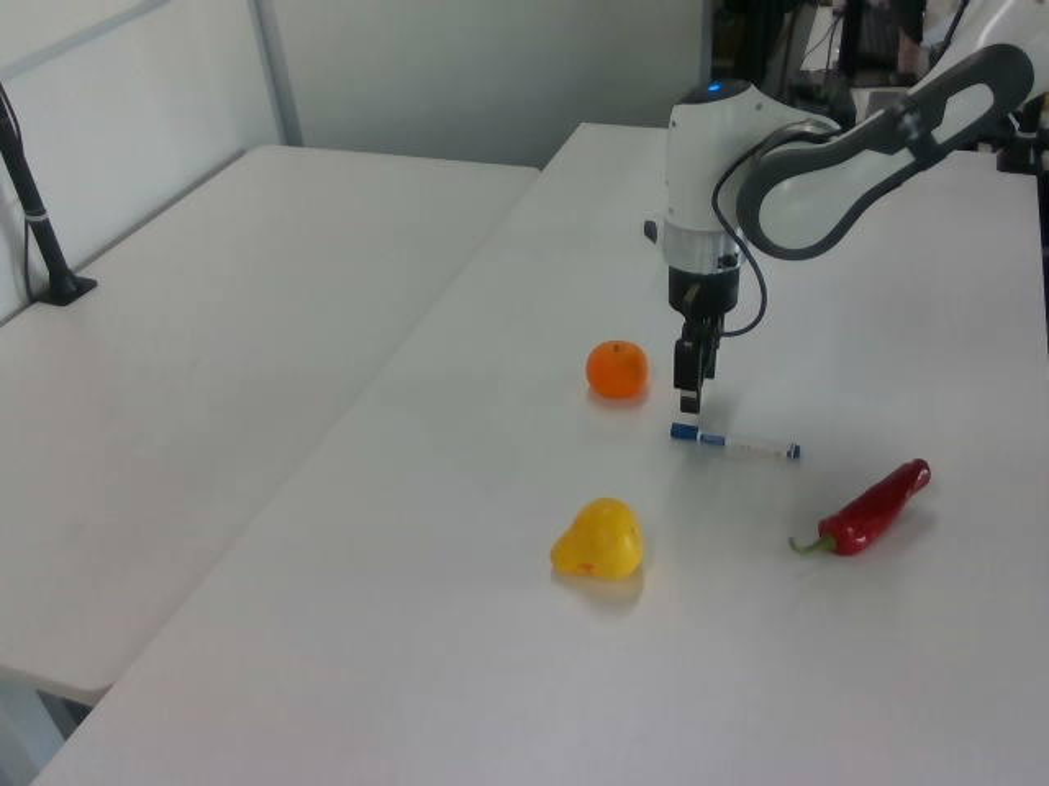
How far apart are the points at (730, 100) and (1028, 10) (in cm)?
24.9
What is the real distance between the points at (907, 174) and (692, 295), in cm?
25.7
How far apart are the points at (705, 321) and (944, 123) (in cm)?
31.8
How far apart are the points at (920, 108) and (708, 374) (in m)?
0.42
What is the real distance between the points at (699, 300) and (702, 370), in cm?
8.4
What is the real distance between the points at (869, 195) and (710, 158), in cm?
15.8
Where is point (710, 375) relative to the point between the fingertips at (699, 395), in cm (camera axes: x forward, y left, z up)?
2.0, -1.7, 2.3
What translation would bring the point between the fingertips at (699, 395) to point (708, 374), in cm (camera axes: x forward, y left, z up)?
2.0, -1.5, 2.5
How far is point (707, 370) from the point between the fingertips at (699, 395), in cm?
3.6
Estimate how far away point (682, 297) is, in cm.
104.5
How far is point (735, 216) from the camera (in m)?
0.99
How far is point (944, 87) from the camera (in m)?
0.81
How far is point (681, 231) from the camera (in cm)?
100.0
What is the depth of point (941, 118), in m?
0.82
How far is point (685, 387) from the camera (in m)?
1.07
